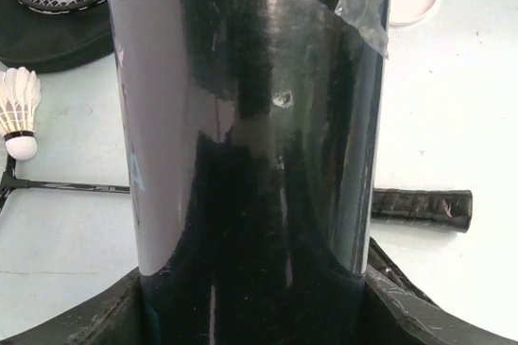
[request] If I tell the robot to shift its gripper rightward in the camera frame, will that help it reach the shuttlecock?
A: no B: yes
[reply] A
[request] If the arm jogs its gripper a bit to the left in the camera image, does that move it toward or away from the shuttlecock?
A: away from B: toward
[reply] B
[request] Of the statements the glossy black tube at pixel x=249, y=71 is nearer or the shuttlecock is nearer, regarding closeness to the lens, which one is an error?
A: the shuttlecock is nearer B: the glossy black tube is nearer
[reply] A
